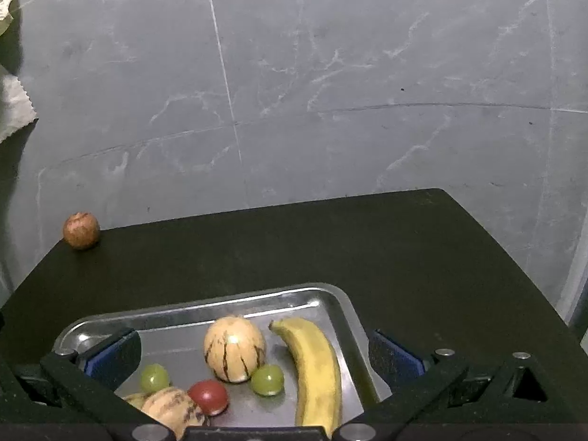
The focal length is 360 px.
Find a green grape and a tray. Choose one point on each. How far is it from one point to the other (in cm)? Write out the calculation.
Green grape: at (267, 380), depth ≈ 27.7 cm
Tray: at (173, 331), depth ≈ 36.5 cm
Gap in the image plane ≈ 10.0 cm
Depth gap = 36.5 − 27.7 = 8.8 cm
Straight-line distance = √(gap in the image plane² + depth gap²) = √(10.0² + 8.8²) = 13.3 cm
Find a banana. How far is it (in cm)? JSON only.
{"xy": [320, 393], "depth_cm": 23.9}
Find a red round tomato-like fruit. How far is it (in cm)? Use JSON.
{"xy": [207, 393], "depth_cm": 26.5}
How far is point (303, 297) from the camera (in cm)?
37.8
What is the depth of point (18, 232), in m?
0.634
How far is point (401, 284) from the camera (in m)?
0.377
